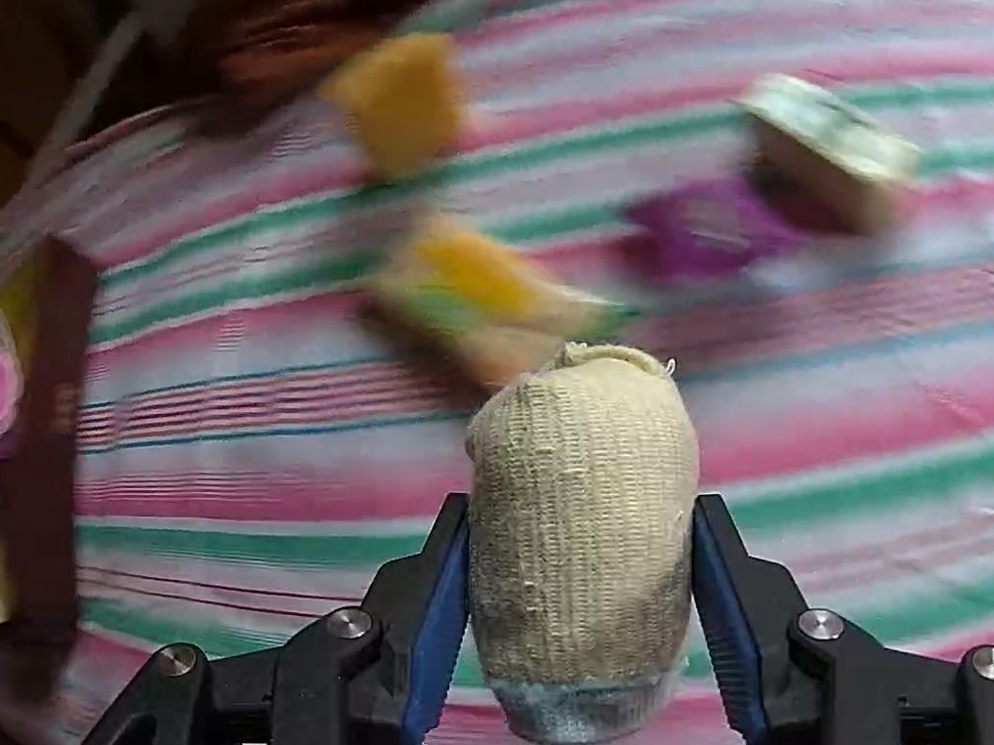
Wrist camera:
(1) Suppose the rolled cream sock at (582, 527) gets carried past the yellow sponge to its far side. Would it go right or left across the image? Format: JSON
Solution: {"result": "left"}
(2) With y measured downward from the top of the image, whose center has the lower y number, the yellow snack packet at (479, 293) or the yellow sponge? Format: JSON
Solution: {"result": "the yellow sponge"}
(3) If the yellow sponge were pulled directly toward the rolled cream sock at (582, 527), would it move to the right or left in the image? Format: JSON
Solution: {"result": "right"}
